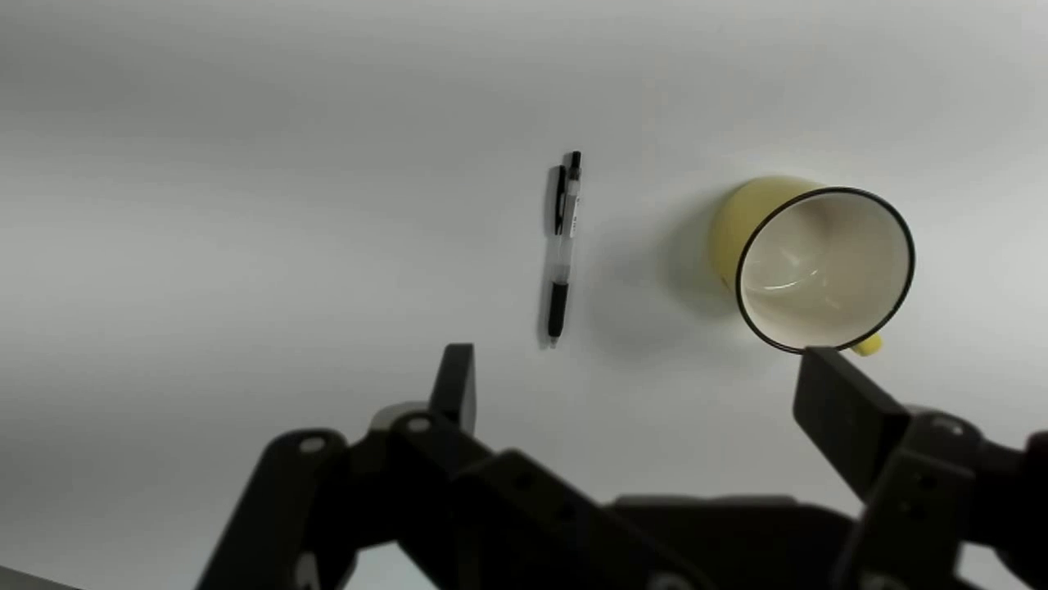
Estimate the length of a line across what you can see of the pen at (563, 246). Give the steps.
True size ~ 14.1 cm
Edges: (554, 347), (573, 152)
Apparent size = sqrt((573 - 554)**2 + (347 - 152)**2) = 196 px
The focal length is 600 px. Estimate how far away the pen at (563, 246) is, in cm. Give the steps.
Depth = focal length * true size / apparent size = 600 * 14.1 / 196 = 43.2 cm
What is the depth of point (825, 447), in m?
0.146
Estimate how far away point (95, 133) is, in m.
0.407
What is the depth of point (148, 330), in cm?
45.8
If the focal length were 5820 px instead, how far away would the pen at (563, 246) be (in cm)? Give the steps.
Depth = focal length * true size / apparent size = 5820 * 14.1 / 196 = 418.7 cm
